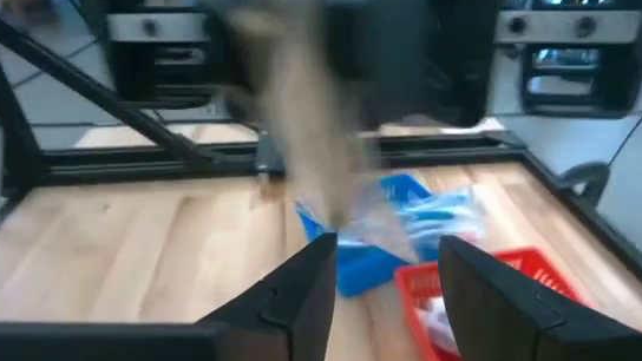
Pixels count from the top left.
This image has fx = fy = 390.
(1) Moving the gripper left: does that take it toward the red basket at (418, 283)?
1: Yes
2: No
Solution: 2
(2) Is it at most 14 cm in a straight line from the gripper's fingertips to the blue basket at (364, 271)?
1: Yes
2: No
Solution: 2
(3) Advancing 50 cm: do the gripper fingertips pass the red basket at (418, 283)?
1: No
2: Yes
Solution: 2
